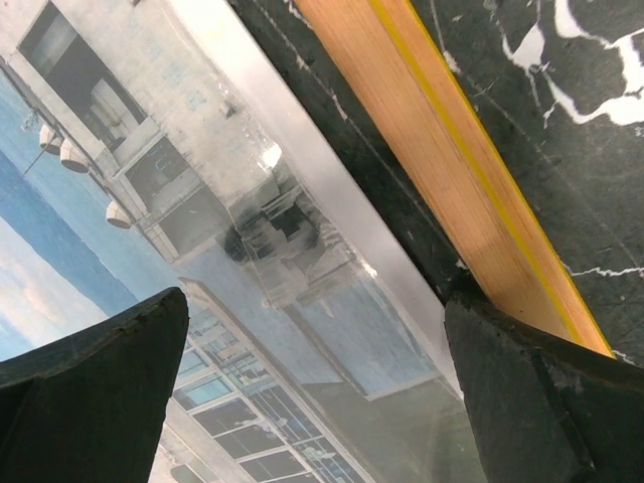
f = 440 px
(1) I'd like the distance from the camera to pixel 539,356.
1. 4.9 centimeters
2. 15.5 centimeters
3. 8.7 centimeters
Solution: 3
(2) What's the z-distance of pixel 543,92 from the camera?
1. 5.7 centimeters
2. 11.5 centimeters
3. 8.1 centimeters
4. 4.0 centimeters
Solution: 2
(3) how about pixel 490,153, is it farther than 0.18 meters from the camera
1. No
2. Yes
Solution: 1
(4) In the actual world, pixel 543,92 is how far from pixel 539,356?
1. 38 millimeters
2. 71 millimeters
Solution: 2
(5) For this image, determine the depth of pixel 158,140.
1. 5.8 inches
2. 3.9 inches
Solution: 1
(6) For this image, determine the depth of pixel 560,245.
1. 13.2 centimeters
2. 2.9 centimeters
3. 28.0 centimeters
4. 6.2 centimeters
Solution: 1
